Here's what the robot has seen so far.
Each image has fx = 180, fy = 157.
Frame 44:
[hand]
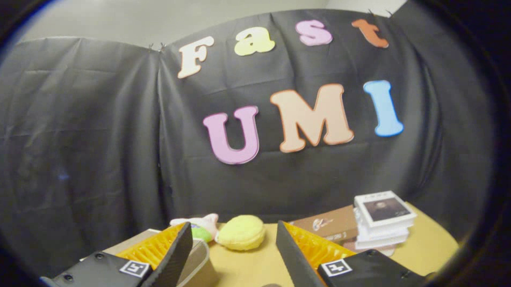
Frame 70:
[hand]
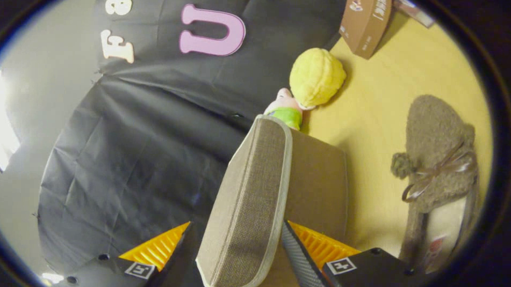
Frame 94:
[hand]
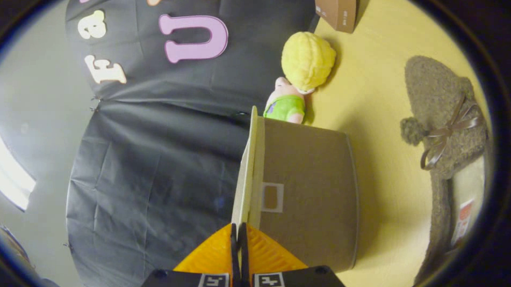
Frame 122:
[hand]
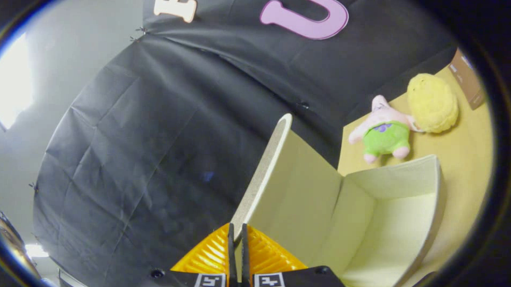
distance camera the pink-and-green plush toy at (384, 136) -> About 355mm from the camera.
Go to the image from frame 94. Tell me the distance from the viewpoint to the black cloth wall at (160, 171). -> That's 818mm.
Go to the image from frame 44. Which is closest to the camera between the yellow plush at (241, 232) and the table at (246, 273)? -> The table, by the look of it.
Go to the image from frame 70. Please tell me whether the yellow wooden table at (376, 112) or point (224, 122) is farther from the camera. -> The more distant is point (224, 122).
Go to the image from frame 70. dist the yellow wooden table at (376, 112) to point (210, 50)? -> The distance is about 744mm.
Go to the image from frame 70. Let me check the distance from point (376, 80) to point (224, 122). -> Approximately 812mm.
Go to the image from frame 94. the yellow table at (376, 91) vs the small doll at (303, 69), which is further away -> The small doll is more distant.
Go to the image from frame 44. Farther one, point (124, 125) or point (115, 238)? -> It would be point (124, 125).
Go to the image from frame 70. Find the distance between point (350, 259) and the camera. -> The depth is 63mm.
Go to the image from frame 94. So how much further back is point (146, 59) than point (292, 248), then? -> 526mm behind.
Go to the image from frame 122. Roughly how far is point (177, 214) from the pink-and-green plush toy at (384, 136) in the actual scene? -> Around 763mm.
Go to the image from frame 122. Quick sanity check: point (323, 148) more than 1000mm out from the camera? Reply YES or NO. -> NO
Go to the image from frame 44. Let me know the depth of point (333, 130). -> Close to 753mm.
